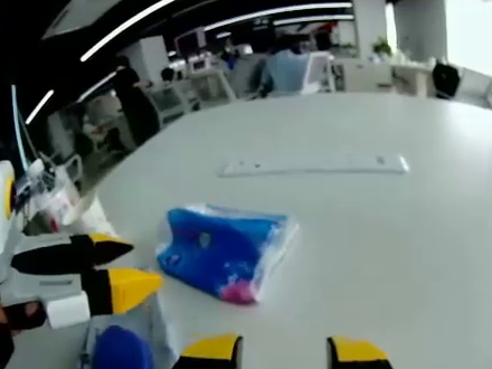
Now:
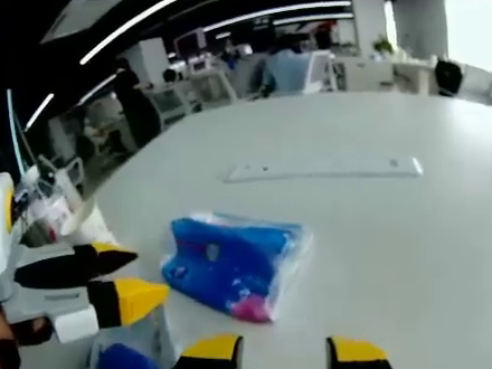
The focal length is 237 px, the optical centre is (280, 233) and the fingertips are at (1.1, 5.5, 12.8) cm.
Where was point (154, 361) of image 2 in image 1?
[148, 342]
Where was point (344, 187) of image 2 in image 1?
[333, 182]
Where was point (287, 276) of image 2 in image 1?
[272, 262]
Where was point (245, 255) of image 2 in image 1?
[234, 243]
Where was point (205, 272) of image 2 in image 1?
[197, 258]
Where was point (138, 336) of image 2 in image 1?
[133, 317]
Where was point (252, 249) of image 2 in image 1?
[241, 237]
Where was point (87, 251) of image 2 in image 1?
[84, 240]
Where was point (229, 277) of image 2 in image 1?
[219, 263]
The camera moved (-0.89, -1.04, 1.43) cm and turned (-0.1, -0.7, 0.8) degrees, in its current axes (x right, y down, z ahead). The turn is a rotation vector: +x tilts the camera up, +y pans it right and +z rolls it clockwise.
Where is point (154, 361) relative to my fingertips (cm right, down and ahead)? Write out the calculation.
In image 1: (148, 342)
Lens distortion: too large to triangulate
Estimated depth ~ 15.5 cm
Right of the camera ~ -10.5 cm
Down from the camera ~ 10.7 cm
Offset = (right, down, depth) - fingertips = (-10.5, 10.7, 15.5) - (1.1, 5.5, 12.8) = (-11.6, 5.2, 2.7) cm
If I closed now, would that point be between the fingertips? no
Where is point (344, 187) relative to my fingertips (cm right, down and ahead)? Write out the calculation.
In image 1: (333, 182)
Lens distortion: small
With the camera's turn undone = (333, 182) rotated by (0.1, 0.7, -0.8) degrees = (335, 181)
Disparity in x = 335 - 344 = -9 px, too small to triangulate
Estimated depth ~ 29.3 cm
Right of the camera ~ 8.2 cm
Down from the camera ~ -5.9 cm
Offset = (right, down, depth) - fingertips = (8.2, -5.9, 29.3) - (1.1, 5.5, 12.8) = (7.1, -11.4, 16.5) cm
If I closed now, would that point be between the fingertips? no
